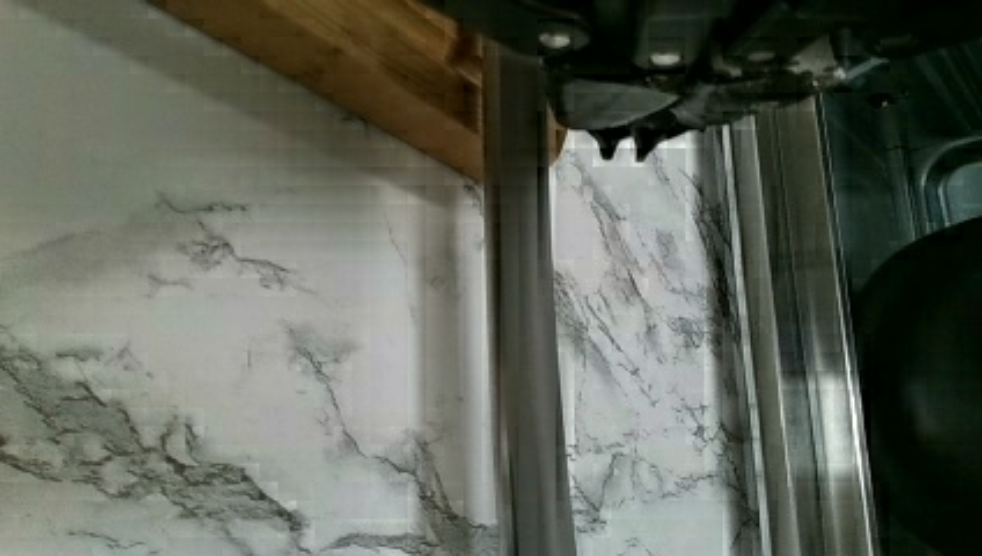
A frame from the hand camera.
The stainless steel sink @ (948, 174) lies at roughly nineteen inches from the camera.
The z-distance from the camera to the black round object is twelve inches.
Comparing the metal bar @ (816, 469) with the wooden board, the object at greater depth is the metal bar.
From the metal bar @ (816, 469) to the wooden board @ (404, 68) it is nine inches.
